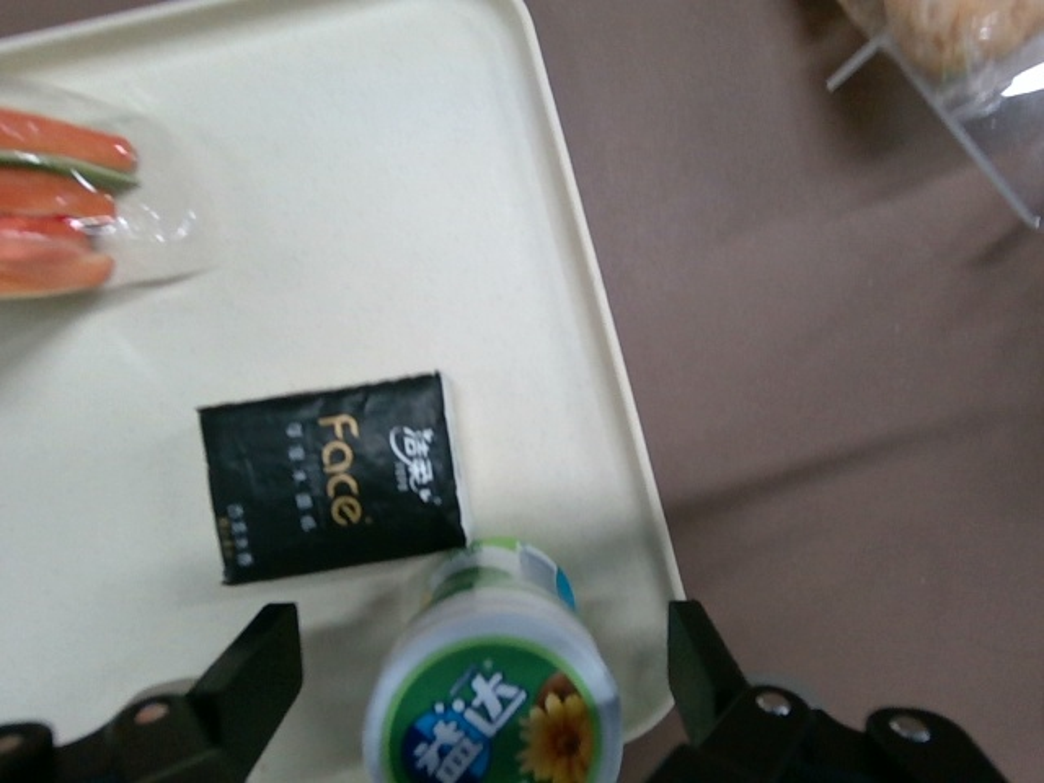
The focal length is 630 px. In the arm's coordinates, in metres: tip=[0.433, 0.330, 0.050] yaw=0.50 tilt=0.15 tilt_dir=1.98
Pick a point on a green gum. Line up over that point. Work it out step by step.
Green gum: pixel (495, 697)
Going straight down, the gripper lands at: (489, 608)
Offset right in the picture ≈ 0.002 m
Offset up in the picture ≈ -0.010 m
Picture right, in the arm's axes = (cos(yaw), sin(yaw)) = (cos(0.50), sin(0.50)) = (0.878, 0.479)
Picture up, in the arm's axes = (-sin(yaw), cos(yaw)) = (-0.479, 0.878)
Move = offset right * picture right + offset up * picture up = 0.002 * (0.878, 0.479) + (-0.010) * (-0.479, 0.878) = (0.007, -0.008) m
New position = tip + move = (0.433, 0.330) + (0.007, -0.008) = (0.440, 0.322) m
Distance to move = sqrt(0.007^2 + (-0.008)^2) = 0.011 m
Lined up already (within 0.02 m)? 0.011 < 0.02, so yes
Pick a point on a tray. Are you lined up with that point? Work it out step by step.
Tray: pixel (327, 227)
Going straight down, the gripper lands at: (489, 608)
Offset right in the picture ≈ -0.056 m
Offset up in the picture ≈ 0.112 m
Picture right, in the arm's axes = (cos(yaw), sin(yaw)) = (cos(0.50), sin(0.50)) = (0.878, 0.479)
Picture up, in the arm's axes = (-sin(yaw), cos(yaw)) = (-0.479, 0.878)
Move = offset right * picture right + offset up * picture up = -0.056 * (0.878, 0.479) + 0.112 * (-0.479, 0.878) = (-0.103, 0.072) m
New position = tip + move = (0.433, 0.330) + (-0.103, 0.072) = (0.330, 0.402) m
Distance to move = sqrt((-0.103)^2 + 0.072^2) = 0.126 m
Lined up (within 0.02 m)? 0.126 >= 0.02, so no
